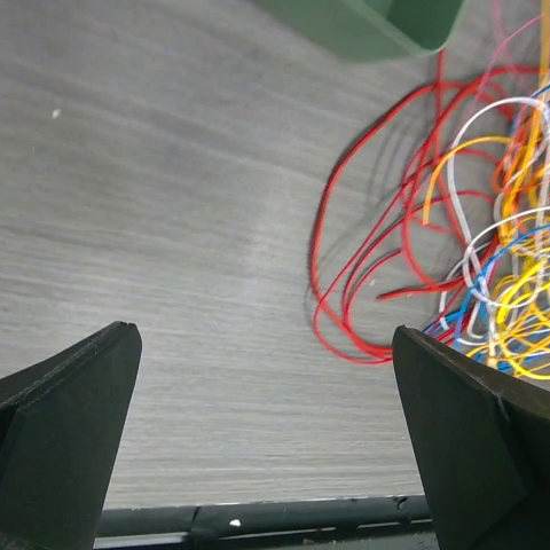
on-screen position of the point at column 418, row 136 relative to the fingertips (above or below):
above
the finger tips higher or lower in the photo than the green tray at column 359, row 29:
lower
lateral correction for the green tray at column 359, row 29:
4cm right
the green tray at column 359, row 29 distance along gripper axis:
12cm
